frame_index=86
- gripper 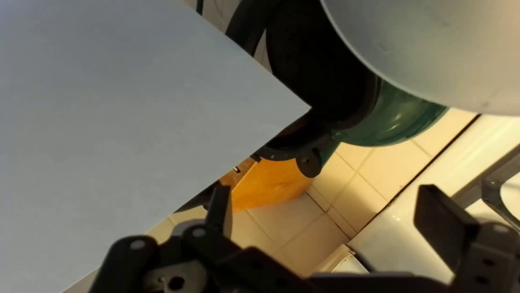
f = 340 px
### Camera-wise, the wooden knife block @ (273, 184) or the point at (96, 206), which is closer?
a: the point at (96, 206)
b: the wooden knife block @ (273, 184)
a

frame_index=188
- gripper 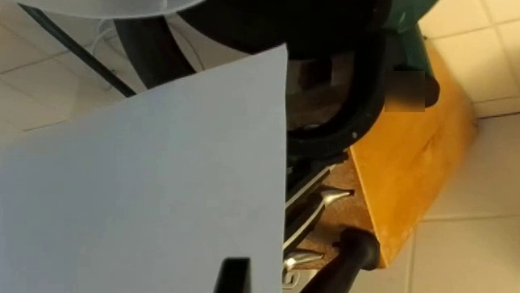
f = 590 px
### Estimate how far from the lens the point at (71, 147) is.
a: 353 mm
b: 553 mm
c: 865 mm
a

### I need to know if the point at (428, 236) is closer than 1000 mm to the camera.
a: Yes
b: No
a

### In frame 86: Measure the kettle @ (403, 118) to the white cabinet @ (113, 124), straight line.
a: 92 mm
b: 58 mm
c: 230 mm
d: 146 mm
c

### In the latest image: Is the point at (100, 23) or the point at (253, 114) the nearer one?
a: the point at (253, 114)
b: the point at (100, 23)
a

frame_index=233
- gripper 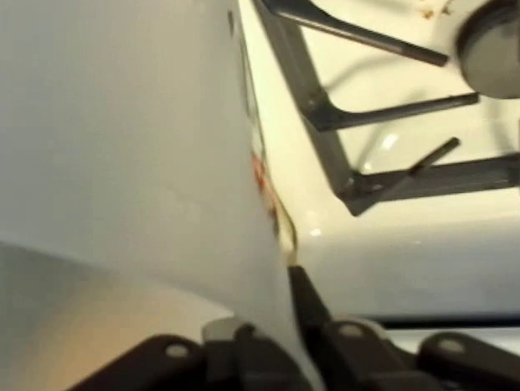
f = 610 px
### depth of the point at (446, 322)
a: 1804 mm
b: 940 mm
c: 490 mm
c

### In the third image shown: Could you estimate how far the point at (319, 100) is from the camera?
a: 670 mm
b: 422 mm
b

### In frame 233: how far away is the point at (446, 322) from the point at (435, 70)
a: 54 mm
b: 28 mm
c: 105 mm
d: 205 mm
d

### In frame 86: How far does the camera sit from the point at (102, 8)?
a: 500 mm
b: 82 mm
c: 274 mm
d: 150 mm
c

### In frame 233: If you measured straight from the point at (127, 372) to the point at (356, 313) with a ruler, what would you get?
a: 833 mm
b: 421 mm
b

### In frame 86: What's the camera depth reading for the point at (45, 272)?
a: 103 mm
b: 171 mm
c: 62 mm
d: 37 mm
b

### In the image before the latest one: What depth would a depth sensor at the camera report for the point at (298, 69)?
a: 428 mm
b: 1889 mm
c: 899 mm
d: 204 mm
a

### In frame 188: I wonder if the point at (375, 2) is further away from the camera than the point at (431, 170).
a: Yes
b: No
b

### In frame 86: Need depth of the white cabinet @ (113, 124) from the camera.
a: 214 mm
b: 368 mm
a

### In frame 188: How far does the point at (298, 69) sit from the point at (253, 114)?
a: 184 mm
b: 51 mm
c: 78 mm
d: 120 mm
a

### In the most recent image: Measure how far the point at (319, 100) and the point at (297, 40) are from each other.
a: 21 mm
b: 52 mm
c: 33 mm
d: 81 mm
b

